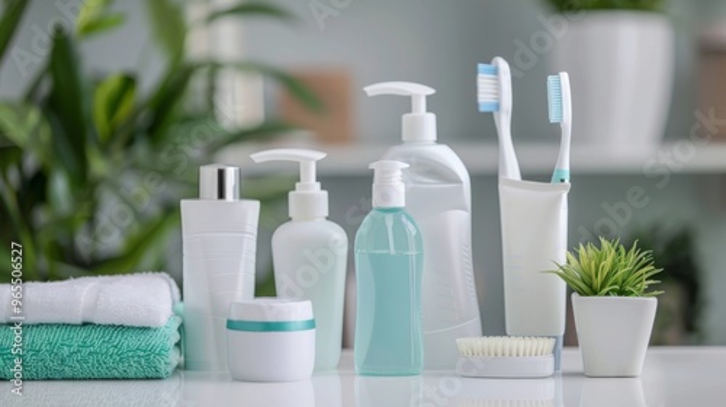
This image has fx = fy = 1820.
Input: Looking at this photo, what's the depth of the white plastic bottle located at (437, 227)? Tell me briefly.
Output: Close to 1.22 m.
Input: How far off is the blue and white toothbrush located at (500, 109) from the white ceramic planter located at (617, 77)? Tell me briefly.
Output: Somewhere around 0.93 m.
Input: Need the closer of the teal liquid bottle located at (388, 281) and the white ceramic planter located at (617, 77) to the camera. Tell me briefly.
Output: The teal liquid bottle, I think.
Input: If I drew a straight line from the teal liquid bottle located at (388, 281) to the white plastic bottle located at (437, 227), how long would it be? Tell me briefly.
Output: Just about 0.06 m.
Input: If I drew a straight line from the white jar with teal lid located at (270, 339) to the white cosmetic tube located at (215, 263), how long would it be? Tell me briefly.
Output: Close to 0.09 m.
